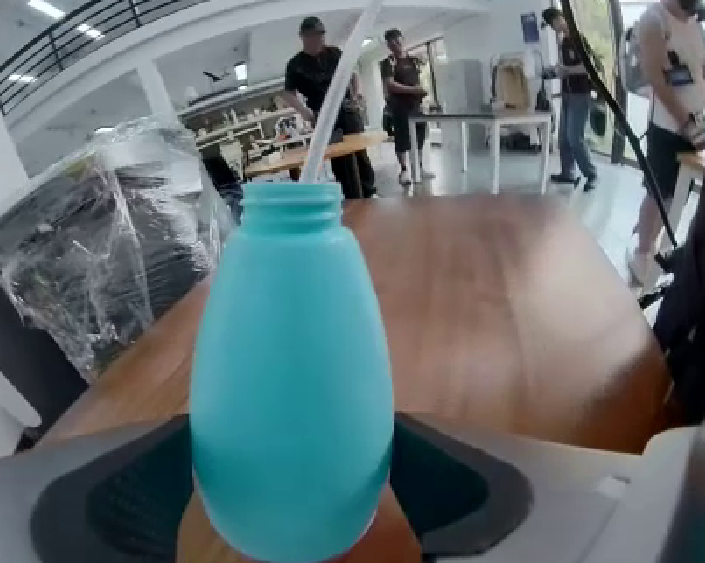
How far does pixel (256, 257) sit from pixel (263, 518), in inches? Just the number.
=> 3.0
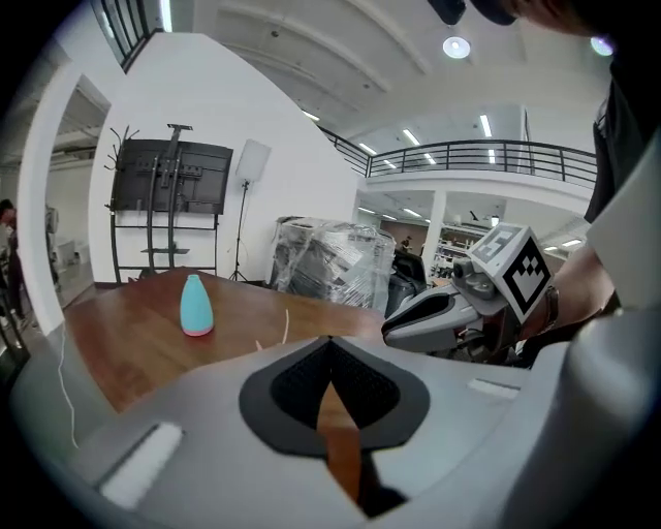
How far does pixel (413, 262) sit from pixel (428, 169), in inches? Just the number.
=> 121.4
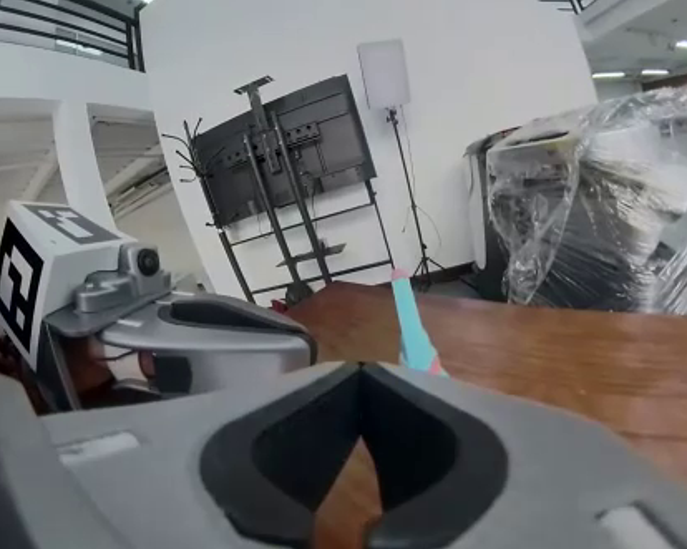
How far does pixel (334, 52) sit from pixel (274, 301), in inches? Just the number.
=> 75.6
